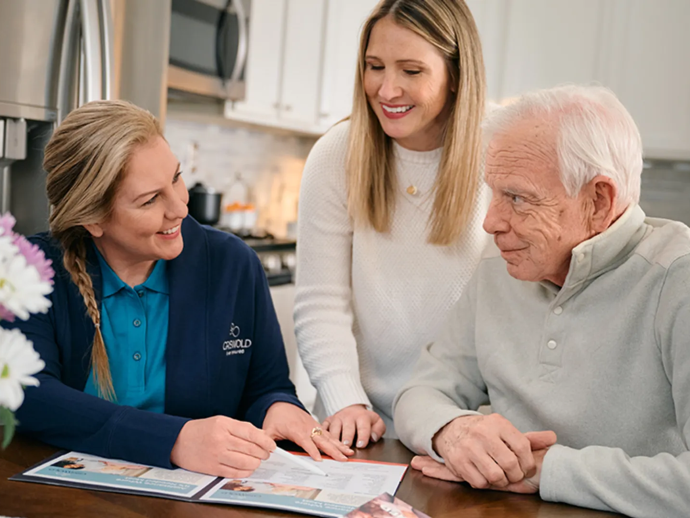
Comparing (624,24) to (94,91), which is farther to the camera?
(624,24)

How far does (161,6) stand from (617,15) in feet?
8.81

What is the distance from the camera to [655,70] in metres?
4.44

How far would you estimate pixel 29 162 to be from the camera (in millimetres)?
2222

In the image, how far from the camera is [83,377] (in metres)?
1.47

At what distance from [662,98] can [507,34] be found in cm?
95

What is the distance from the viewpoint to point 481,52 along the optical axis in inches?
68.8

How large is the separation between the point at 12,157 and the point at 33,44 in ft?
0.98

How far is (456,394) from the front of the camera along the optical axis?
1.53m

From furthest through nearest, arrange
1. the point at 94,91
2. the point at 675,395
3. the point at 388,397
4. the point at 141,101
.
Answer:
the point at 141,101, the point at 94,91, the point at 388,397, the point at 675,395

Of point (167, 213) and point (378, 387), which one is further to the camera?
point (378, 387)

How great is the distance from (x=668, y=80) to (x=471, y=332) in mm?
3410

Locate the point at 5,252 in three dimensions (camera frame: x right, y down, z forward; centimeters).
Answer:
(-29, -1, 71)

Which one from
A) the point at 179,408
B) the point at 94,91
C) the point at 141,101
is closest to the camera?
the point at 179,408

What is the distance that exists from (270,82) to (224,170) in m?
0.68

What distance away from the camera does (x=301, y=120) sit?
440 cm

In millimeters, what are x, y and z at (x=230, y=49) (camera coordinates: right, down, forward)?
(-491, -901, 3549)

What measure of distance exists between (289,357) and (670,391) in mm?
2834

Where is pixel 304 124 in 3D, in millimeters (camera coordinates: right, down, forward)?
(-221, -723, 4448)

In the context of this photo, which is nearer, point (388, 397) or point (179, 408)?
point (179, 408)

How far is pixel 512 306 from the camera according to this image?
4.89 ft

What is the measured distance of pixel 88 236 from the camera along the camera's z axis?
1575 mm

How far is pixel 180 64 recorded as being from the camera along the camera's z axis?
321cm
